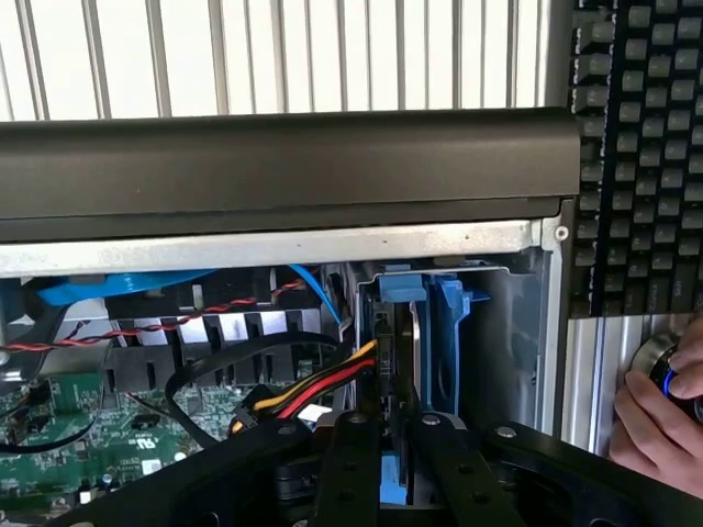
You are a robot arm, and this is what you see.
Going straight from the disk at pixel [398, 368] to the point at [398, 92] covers 8.4 inches.
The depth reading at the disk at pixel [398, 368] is 6.8 inches.
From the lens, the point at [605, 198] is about 11.5 inches away.
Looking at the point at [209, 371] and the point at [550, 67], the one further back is the point at [550, 67].
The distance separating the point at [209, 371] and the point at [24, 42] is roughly 9.9 inches.
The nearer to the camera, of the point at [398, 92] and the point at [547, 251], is the point at [547, 251].
